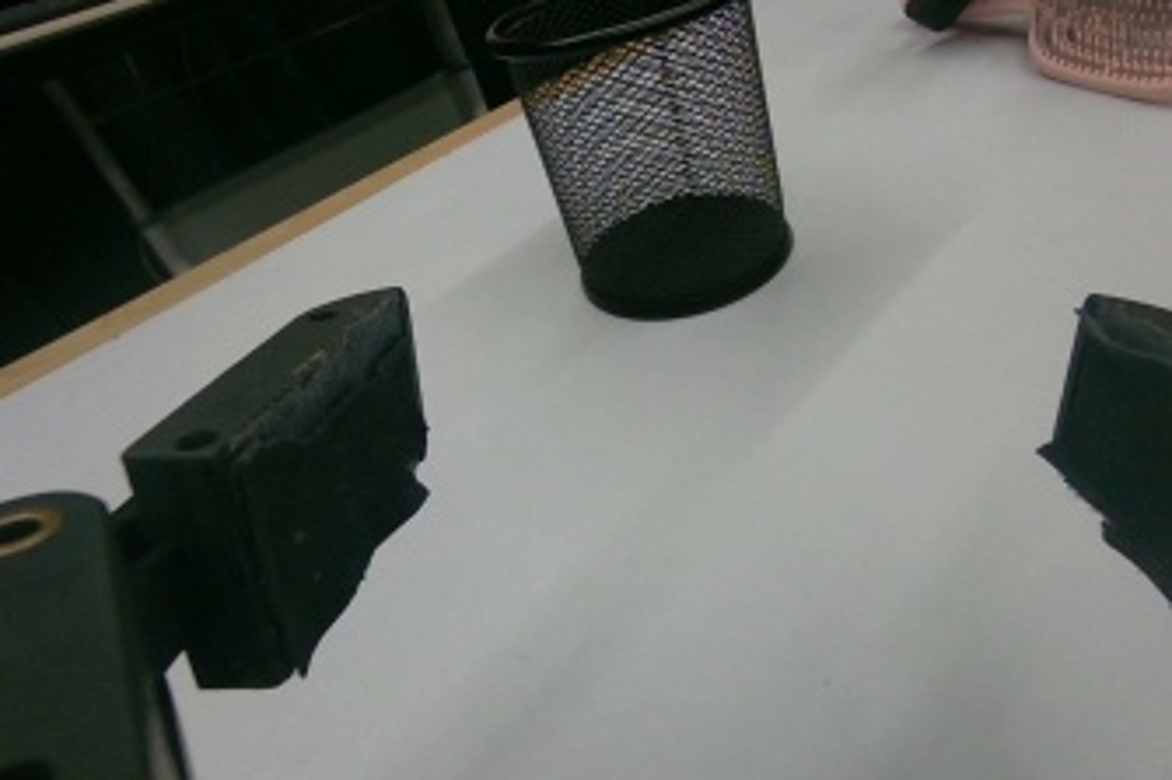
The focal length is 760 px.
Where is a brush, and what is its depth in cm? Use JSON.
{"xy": [1166, 22], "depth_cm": 34.8}
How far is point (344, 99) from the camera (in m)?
1.710
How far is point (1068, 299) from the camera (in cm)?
23.2
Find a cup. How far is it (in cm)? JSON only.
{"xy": [652, 134], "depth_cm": 23.4}
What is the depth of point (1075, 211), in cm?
26.9
